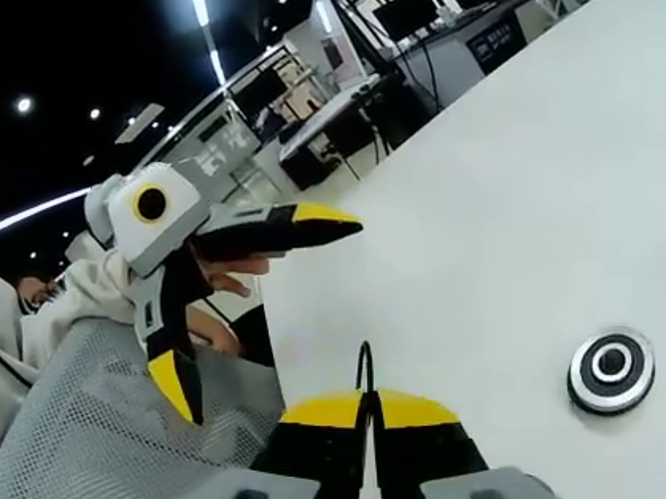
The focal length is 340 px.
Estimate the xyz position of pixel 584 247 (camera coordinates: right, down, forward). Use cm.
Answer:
(15.9, 0.1, 17.2)

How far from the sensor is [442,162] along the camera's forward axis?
1.317ft

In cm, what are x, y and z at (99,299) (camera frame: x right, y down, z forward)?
(-21.9, 4.9, 25.7)

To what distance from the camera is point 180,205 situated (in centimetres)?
23.0

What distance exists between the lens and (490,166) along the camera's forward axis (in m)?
0.318

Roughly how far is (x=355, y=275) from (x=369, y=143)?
11.218ft

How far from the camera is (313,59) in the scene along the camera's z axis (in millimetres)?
4307

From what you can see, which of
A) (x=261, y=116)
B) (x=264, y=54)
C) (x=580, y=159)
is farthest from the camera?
(x=264, y=54)

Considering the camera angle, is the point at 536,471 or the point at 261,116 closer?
the point at 536,471

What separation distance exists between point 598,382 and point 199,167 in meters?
5.244

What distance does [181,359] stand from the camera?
0.172m

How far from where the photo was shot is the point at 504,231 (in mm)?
238

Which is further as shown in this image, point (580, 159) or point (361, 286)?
point (361, 286)

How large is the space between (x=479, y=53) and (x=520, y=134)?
1.831 metres

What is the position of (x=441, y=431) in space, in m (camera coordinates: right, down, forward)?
(0.026, 0.047, 0.073)

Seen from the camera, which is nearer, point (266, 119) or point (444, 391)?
point (444, 391)

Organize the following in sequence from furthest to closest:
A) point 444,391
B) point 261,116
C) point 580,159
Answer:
point 261,116, point 580,159, point 444,391

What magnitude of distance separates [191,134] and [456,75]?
425.1 cm

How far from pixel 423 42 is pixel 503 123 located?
2.105 metres

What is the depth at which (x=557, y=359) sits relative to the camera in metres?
0.140

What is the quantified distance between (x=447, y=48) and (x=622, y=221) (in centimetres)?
208.3

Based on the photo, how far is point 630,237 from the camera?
0.147 metres

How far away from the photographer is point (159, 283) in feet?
0.710
